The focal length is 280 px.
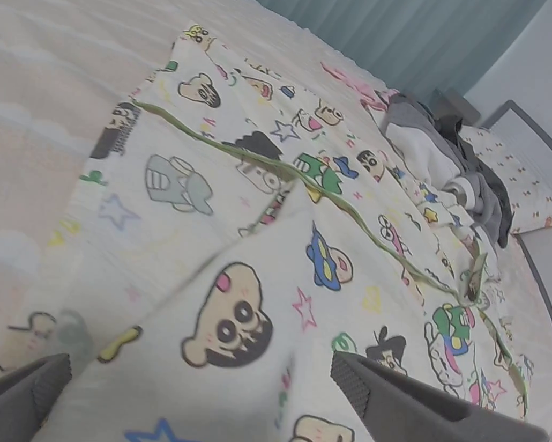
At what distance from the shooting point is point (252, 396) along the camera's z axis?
0.10m

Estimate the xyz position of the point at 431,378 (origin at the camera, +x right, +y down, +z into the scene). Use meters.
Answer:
(0.123, 0.115, 0.189)

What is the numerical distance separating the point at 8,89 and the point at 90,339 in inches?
6.91

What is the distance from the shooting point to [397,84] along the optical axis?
1655 mm

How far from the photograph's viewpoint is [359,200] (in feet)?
0.89

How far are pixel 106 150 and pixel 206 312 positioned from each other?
0.11 m

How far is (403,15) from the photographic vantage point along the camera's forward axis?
1295 millimetres

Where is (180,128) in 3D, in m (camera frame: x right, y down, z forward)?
(-0.067, -0.068, 0.187)

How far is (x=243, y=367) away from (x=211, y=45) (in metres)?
0.35

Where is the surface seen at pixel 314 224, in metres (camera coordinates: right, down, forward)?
(0.027, 0.002, 0.197)

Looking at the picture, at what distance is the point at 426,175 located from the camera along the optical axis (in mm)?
495

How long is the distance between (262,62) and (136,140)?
1.107ft

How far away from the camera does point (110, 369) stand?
7.8 centimetres

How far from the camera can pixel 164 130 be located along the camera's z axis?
0.18 metres

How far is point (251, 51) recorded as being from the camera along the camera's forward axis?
1.389 feet

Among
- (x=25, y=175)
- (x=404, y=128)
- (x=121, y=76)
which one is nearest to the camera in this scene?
(x=25, y=175)

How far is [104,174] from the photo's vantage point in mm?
126

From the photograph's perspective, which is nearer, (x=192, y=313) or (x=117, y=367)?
(x=117, y=367)

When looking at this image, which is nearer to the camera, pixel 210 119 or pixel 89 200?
pixel 89 200

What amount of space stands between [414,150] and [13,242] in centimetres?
58.3

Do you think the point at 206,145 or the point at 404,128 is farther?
the point at 404,128

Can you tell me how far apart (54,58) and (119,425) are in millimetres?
258

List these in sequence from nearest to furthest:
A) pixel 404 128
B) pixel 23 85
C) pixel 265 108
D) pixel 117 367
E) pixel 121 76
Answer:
pixel 117 367
pixel 23 85
pixel 121 76
pixel 265 108
pixel 404 128
